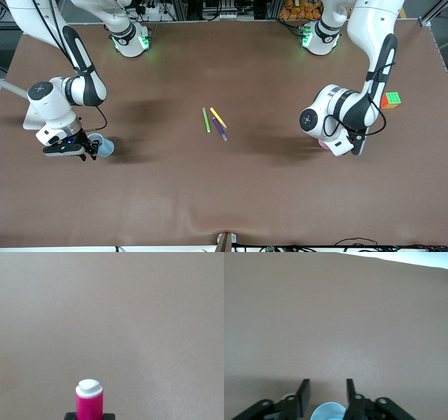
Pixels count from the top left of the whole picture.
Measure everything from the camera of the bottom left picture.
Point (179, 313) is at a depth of 377 mm.
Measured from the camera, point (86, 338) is 404 mm away.
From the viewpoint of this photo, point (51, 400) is 357 mm away.
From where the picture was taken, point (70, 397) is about 351 mm away.
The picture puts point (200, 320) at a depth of 360 mm.
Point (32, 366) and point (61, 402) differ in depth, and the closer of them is point (61, 402).
